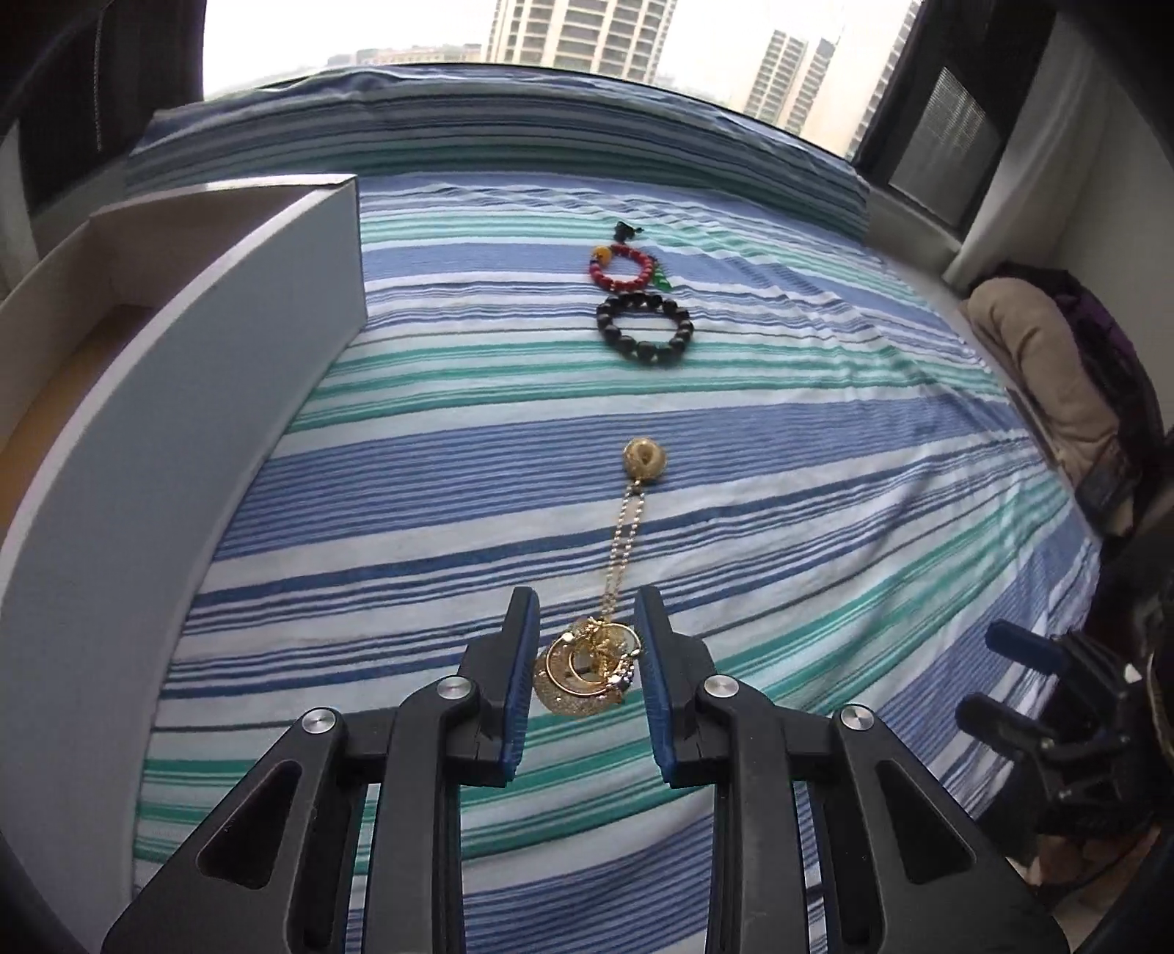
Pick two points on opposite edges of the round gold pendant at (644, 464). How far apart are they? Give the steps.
Physical size ≈ 2.4 cm
Endpoints: (644, 437), (644, 483)
Size in the image = 483 - 437 = 46 px
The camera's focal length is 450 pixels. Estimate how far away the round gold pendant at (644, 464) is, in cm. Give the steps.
Depth = focal length × physical size / size in the image = 450 × 2.4 / 46 = 23.5 cm
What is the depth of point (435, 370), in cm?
23.7
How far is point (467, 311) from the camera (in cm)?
27.0
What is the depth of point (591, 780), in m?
0.142
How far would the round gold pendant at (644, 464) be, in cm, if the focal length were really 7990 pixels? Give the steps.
Depth = focal length × physical size / size in the image = 7990 × 2.4 / 46 = 416.9 cm
